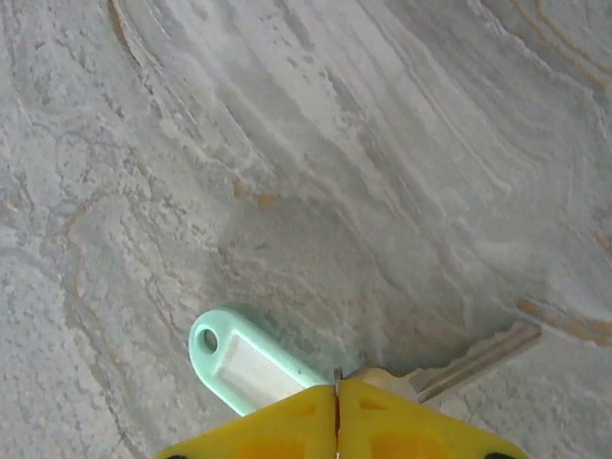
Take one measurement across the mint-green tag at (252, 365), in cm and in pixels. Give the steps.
Physical size ≈ 2.1 cm
Endpoints: (225, 402), (272, 340)
Size in the image = √((272 - 225)² + (402 - 340)²) = 78 px
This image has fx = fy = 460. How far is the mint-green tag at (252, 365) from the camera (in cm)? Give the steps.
Depth = focal length · physical size / size in the image = 460 · 2.1 / 78 = 12.4 cm
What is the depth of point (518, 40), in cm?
10.4
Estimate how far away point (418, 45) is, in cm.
10.8
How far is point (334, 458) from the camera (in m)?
0.07
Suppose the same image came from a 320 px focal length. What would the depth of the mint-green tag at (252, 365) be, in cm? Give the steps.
Depth = focal length · physical size / size in the image = 320 · 2.1 / 78 = 8.6 cm
